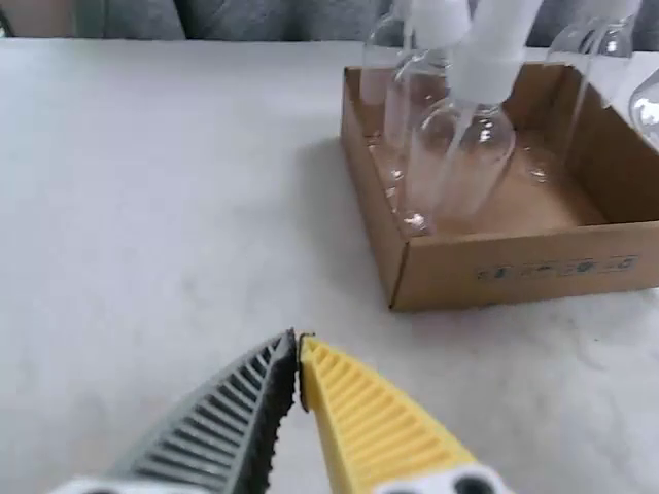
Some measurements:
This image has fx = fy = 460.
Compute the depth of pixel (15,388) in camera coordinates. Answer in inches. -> 9.5in
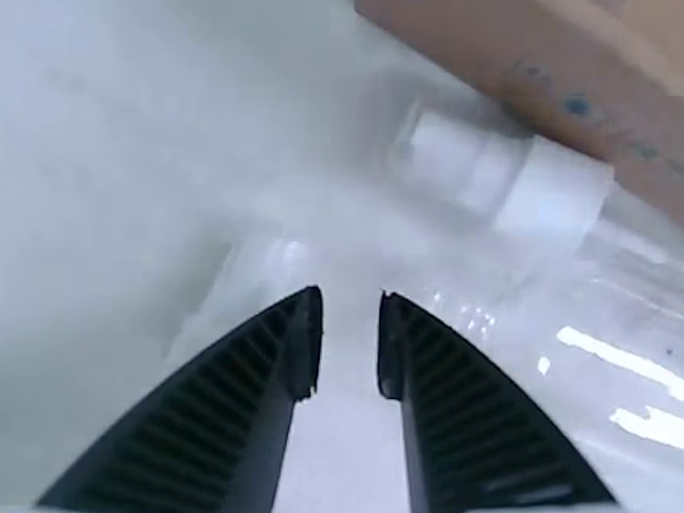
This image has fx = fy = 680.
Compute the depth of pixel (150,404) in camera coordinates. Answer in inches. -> 4.1in
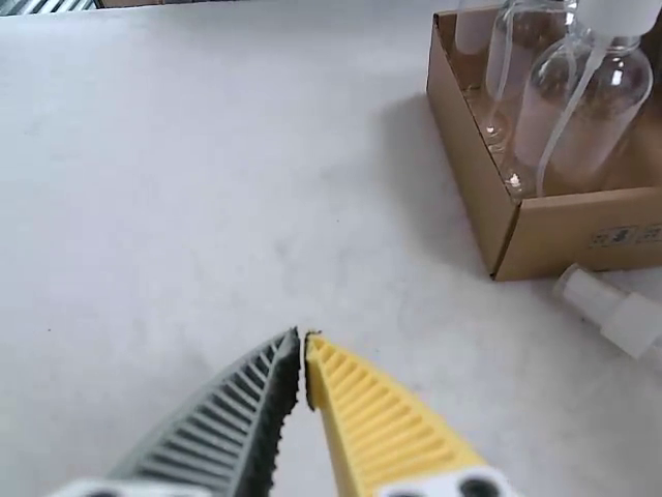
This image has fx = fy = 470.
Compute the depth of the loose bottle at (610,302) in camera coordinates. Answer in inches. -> 9.5in
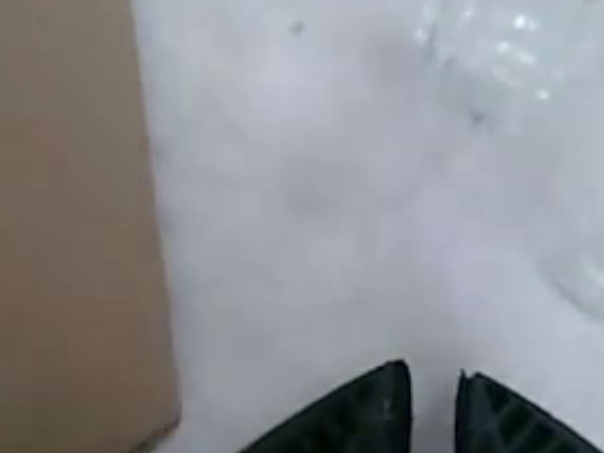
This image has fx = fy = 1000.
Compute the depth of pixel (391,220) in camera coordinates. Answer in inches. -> 6.5in
